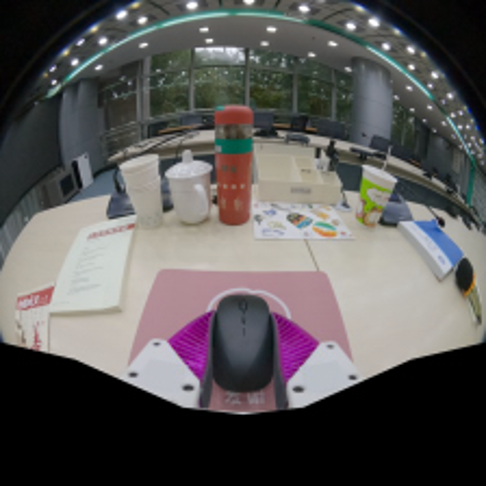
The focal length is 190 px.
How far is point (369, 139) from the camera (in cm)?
274.2
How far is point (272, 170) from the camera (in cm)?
45.5
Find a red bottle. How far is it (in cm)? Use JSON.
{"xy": [233, 124], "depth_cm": 26.2}
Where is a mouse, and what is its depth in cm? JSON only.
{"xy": [244, 343], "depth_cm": 12.3}
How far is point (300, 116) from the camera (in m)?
2.149
